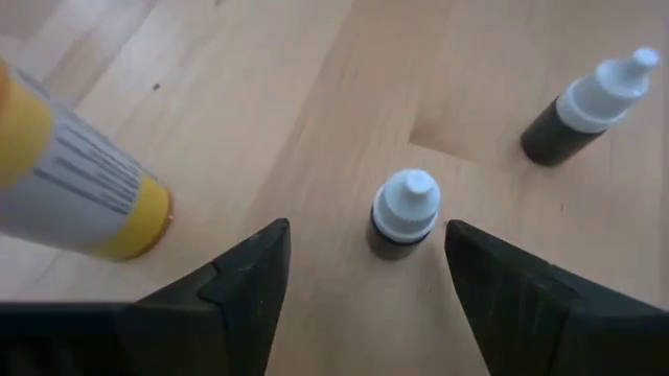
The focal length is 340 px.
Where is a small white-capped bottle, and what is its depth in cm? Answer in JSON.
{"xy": [405, 213], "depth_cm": 8.3}
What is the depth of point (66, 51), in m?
0.160
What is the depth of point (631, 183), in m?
0.128
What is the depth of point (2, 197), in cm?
6.9
